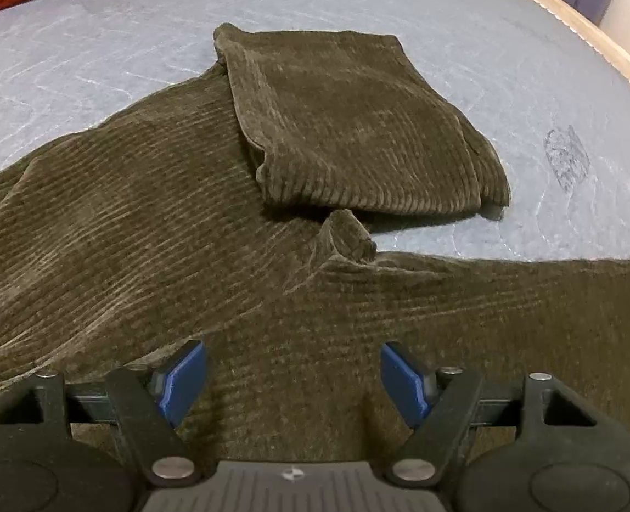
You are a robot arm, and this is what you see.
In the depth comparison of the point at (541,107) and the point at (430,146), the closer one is the point at (430,146).
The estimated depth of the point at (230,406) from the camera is 20.0 cm.
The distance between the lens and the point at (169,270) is 23.8 cm.
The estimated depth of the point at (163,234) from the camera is 25.3 cm.
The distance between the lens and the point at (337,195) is 27.4 cm.
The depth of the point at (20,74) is 36.5 cm.
